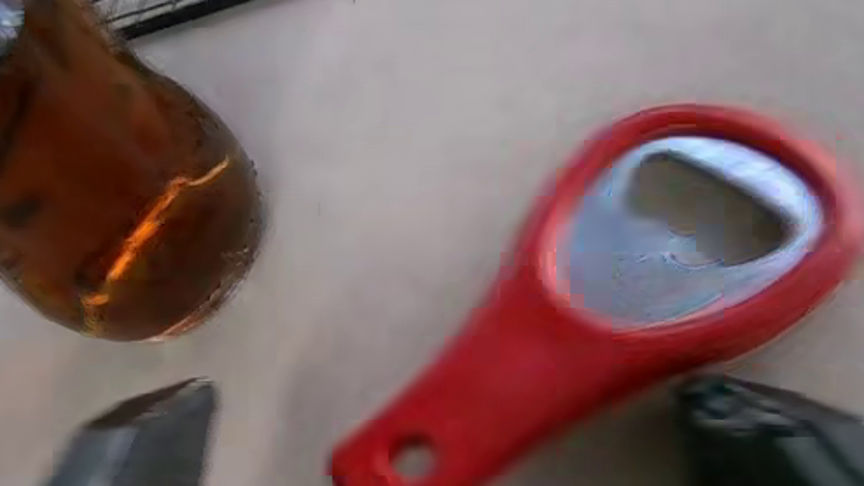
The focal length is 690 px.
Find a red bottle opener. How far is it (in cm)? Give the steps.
Pixel: (604, 305)
Endpoints: (373, 418), (828, 152)
Span in pixels = sqrt((828 - 373)^2 + (418 - 152)^2) = 527 px
True span ≈ 7.6 cm
Distance = focal length * true span / span in pixels = 690 * 7.6 / 527 = 10.0 cm
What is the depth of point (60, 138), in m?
0.111
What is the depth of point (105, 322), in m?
0.136
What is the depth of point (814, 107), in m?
0.107
